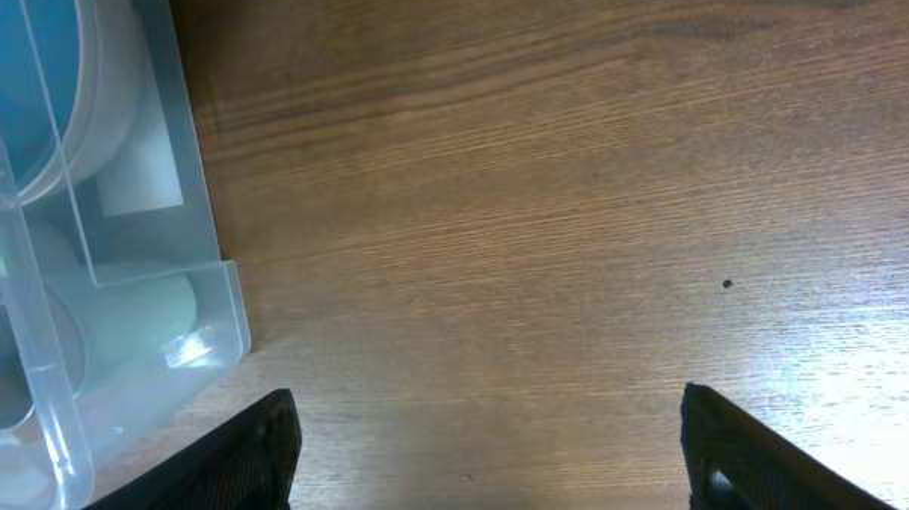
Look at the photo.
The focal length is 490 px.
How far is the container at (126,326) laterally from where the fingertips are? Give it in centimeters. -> 19.5 to the left
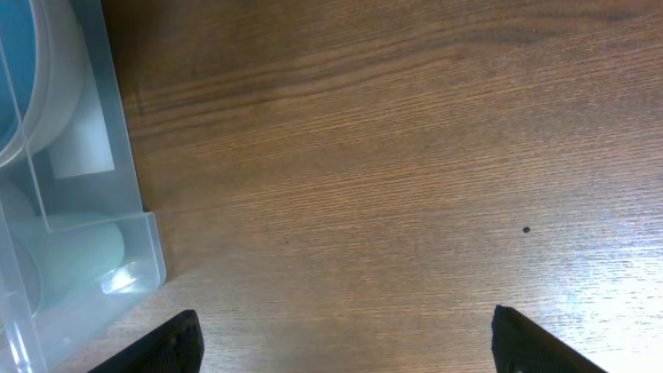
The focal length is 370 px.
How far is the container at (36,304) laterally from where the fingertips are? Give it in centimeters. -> 18.1 to the left
